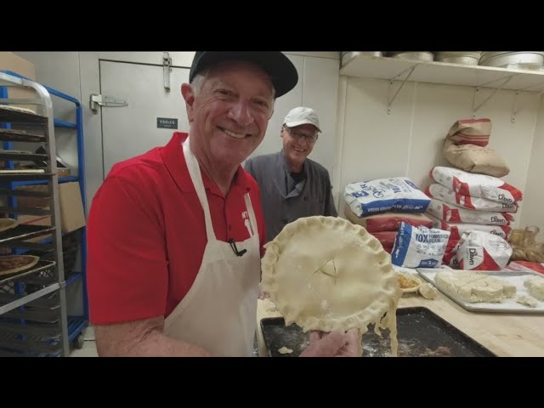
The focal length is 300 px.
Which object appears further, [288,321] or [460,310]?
[460,310]

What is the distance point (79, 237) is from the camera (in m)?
2.61

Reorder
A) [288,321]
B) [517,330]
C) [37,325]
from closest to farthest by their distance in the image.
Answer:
[288,321], [517,330], [37,325]

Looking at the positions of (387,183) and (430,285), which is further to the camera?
(387,183)

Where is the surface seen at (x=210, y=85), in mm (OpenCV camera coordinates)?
(-183, -351, 883)

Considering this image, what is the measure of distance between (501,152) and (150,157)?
3.59 metres

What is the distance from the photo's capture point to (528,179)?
3.21 meters

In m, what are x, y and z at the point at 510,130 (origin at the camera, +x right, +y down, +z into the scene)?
(2.49, -0.77, 3.11)

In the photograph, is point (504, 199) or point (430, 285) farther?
point (504, 199)

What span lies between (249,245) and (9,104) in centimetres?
200

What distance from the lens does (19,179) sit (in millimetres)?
1809

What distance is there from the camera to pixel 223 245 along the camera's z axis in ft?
3.18

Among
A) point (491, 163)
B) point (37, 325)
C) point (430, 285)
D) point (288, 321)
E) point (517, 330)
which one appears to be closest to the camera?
point (288, 321)

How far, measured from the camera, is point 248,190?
1.17 metres

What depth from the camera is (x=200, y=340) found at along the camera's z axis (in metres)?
0.97

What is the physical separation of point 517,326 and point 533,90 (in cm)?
276

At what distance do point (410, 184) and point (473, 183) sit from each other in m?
0.49

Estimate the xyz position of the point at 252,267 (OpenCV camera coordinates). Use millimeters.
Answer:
(-73, 233, 1097)

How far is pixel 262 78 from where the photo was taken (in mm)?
900

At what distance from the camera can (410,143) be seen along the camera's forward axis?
9.75 ft

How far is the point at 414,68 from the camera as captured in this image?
8.04 ft

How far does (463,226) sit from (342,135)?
1.34m

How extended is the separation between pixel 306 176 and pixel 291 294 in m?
1.54
